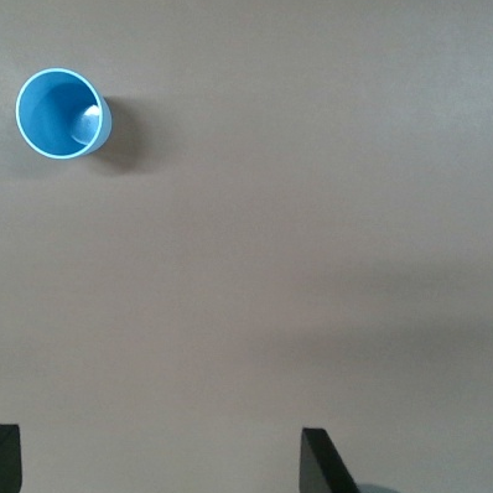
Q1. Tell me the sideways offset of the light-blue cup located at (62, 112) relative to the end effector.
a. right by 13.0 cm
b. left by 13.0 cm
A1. b

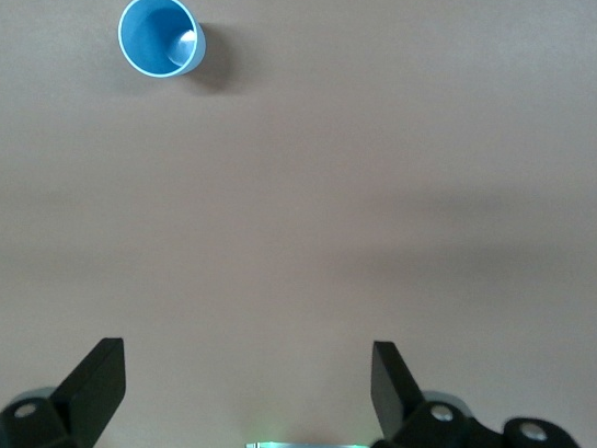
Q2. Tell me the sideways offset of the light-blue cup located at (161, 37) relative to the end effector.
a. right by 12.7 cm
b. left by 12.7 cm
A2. b

